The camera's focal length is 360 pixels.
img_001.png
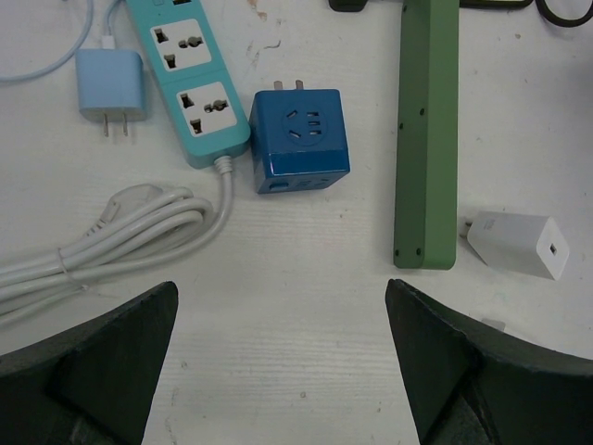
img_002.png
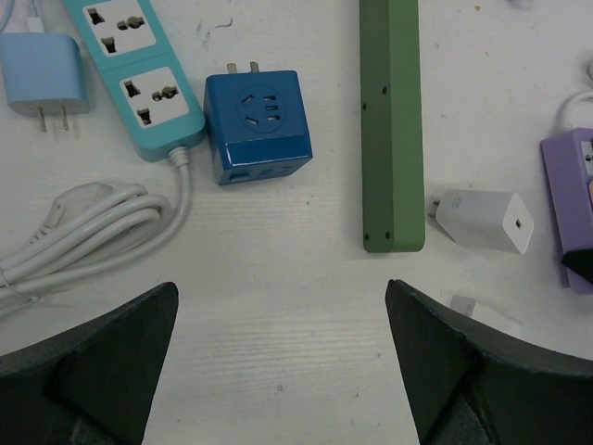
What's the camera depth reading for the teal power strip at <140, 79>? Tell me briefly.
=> Estimated at 9.0 inches.
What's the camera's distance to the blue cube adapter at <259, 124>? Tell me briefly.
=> 8.7 inches.
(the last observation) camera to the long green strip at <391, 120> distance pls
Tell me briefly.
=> 10.5 inches.
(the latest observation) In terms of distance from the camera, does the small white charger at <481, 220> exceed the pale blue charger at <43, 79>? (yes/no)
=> Yes
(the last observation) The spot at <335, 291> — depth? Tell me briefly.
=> Around 11.5 inches.
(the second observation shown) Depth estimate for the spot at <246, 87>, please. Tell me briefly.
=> 8.7 inches or so.
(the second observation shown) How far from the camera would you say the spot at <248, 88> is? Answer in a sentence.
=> It's roughly 8.7 inches from the lens.
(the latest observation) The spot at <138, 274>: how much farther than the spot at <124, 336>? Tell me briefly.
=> Looks like 5.9 inches.
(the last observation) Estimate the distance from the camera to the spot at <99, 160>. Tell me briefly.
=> Depth: 9.7 inches.
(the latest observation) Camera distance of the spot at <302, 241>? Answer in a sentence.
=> I'd say 11.3 inches.
